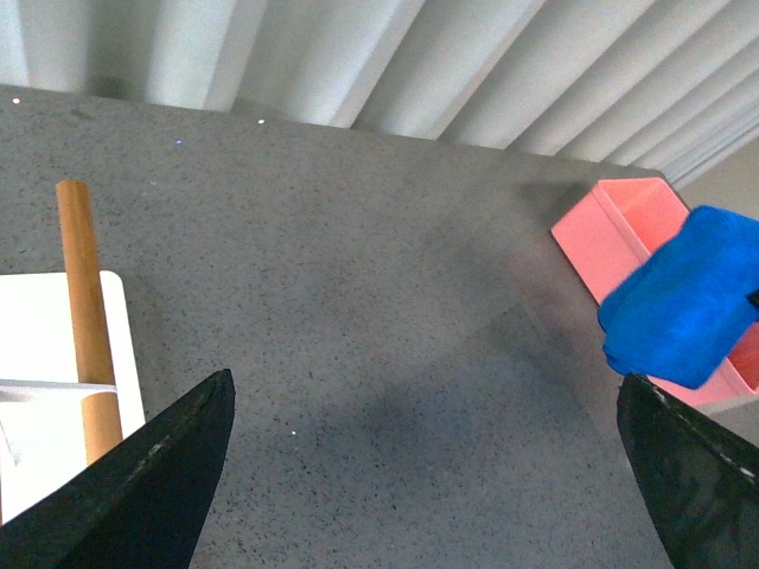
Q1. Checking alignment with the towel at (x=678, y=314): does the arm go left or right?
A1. right

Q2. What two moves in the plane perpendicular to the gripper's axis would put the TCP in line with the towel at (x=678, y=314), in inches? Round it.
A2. right by 9 in, then down by 5 in

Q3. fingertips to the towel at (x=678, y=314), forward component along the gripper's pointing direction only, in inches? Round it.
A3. 9 in

